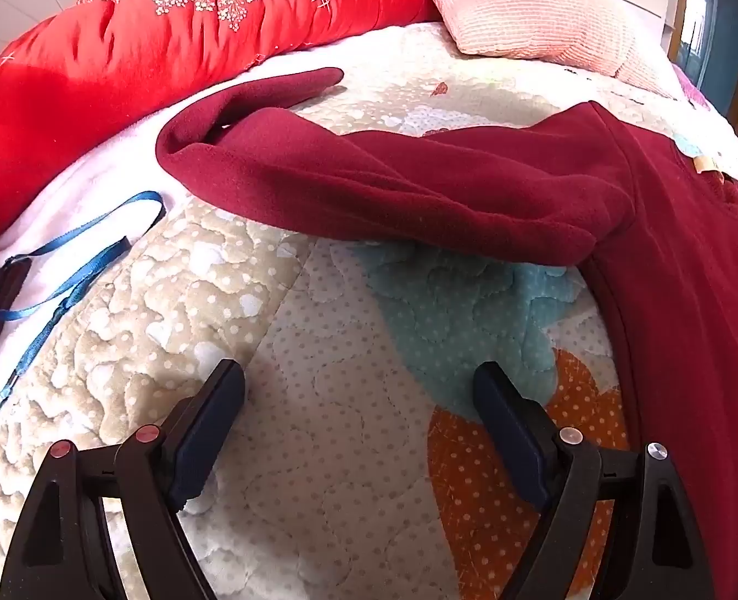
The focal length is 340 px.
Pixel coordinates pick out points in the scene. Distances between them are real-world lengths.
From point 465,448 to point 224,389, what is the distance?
0.076 m

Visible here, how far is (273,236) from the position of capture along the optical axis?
147 mm

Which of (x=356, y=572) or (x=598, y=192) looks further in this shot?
(x=598, y=192)

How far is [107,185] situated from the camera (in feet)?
0.660

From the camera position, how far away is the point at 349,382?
111 mm

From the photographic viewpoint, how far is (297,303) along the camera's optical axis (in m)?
0.129

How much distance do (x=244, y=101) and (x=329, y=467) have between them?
18.2 centimetres

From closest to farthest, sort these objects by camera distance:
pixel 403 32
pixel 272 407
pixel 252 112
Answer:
pixel 272 407 → pixel 252 112 → pixel 403 32

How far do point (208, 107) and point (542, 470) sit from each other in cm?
19.9

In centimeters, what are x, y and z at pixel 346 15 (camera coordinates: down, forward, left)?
(-37.8, 33.3, 2.7)

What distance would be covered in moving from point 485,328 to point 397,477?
0.208ft

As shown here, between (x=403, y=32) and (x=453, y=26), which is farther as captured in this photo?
(x=403, y=32)

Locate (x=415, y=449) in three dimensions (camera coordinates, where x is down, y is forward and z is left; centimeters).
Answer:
(4.6, 9.6, -1.5)

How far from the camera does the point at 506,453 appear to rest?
0.084 metres

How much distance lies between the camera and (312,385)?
0.359ft

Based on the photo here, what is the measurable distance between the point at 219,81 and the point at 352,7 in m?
0.212

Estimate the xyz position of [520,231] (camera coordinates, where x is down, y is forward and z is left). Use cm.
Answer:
(-2.1, 9.8, -4.8)

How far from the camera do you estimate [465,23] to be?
26.7 cm

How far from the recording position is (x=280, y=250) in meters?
0.143

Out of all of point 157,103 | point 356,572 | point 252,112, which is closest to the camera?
point 356,572

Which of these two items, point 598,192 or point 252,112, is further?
point 252,112

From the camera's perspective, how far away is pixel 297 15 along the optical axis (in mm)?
283
